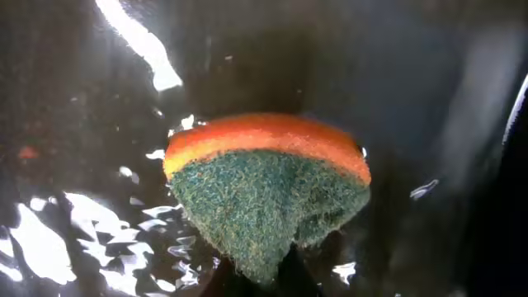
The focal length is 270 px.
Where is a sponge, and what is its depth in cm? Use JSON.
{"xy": [266, 170], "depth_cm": 7.2}
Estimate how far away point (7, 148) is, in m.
0.086
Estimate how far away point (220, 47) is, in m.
0.081
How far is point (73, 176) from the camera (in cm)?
8.8
